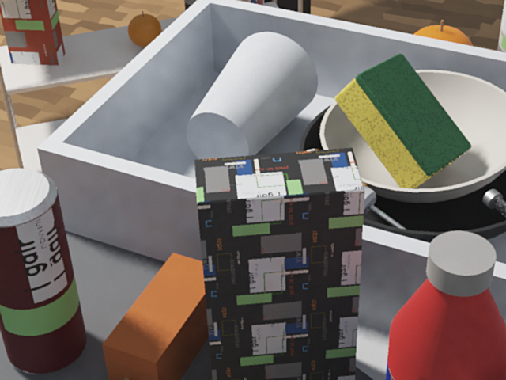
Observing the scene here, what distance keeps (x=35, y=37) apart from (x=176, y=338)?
1.211 meters

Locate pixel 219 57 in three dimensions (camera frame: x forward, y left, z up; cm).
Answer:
(89.3, 3.1, 12.4)

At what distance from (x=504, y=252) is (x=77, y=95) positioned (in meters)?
1.443

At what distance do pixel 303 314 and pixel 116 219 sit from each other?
20.5cm

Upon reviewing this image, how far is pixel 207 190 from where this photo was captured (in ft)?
1.638

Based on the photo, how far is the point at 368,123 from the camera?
0.700 meters

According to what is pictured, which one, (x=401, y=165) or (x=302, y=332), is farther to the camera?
(x=401, y=165)

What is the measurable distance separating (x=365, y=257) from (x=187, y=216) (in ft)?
0.429

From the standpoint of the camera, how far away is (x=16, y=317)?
23.12 inches

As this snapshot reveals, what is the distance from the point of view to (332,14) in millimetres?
2248

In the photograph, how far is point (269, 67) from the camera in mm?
771

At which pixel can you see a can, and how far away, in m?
(36, 277), 0.569 m

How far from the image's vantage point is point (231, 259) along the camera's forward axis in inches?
20.37

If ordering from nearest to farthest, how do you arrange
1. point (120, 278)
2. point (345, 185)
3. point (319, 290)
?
point (345, 185) < point (319, 290) < point (120, 278)

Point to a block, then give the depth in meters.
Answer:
(161,325), 0.599 meters

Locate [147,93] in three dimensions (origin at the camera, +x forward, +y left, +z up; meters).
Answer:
(0.797, 0.088, 0.080)

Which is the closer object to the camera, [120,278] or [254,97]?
[120,278]

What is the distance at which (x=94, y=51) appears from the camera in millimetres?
1766

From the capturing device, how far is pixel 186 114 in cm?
85.0
